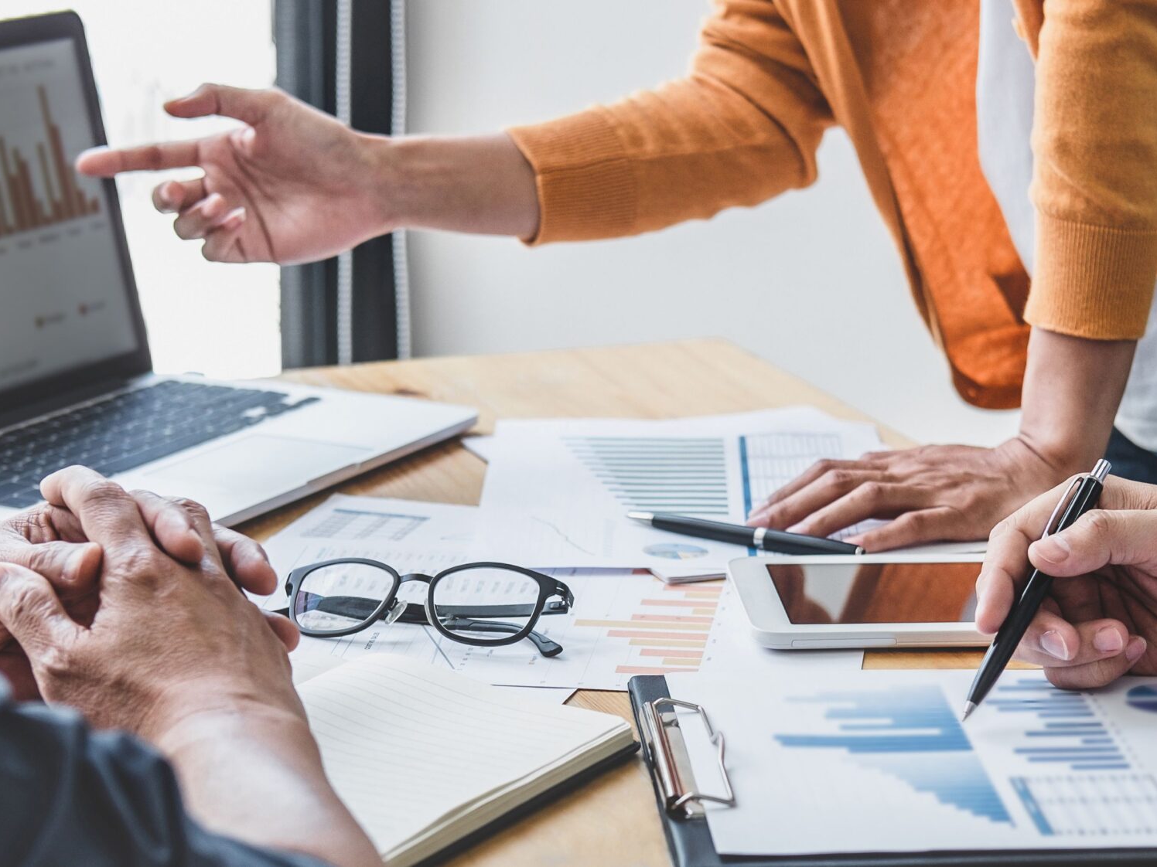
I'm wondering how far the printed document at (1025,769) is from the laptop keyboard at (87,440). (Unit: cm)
59.5 centimeters
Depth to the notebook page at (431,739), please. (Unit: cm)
64.5 centimeters
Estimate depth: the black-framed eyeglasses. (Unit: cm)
77.3 centimeters
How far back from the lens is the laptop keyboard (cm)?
99.9 centimeters
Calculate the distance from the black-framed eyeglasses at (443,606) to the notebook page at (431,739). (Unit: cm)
13.3 centimeters
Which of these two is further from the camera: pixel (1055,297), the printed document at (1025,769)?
pixel (1055,297)
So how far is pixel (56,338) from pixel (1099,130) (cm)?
62.4 centimeters
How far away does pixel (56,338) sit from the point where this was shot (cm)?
106.9 centimeters
